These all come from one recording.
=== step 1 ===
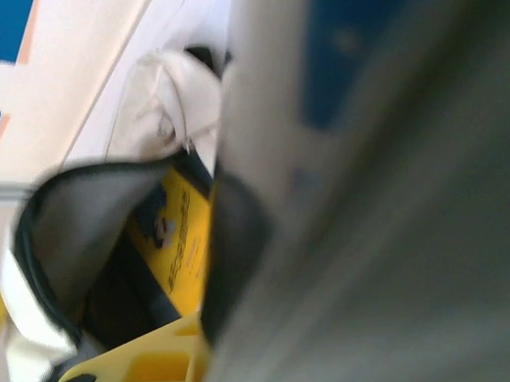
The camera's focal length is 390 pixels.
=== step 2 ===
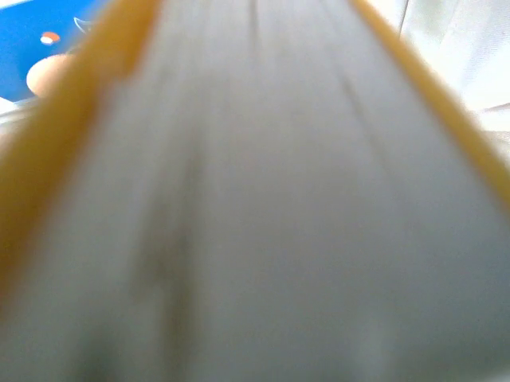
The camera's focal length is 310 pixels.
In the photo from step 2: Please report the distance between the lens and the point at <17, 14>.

roughly 45.5 centimetres

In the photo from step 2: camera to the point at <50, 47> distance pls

roughly 50.9 centimetres

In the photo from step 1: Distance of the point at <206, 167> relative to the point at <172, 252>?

roughly 11.2 centimetres

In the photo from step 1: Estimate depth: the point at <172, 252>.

roughly 44.0 centimetres

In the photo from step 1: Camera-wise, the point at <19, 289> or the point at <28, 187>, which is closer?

the point at <19, 289>

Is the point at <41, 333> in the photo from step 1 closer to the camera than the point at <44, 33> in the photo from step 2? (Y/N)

Y

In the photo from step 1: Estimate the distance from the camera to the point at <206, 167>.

roughly 40.1 centimetres

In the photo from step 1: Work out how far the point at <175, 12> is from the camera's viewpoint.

roughly 48.9 centimetres

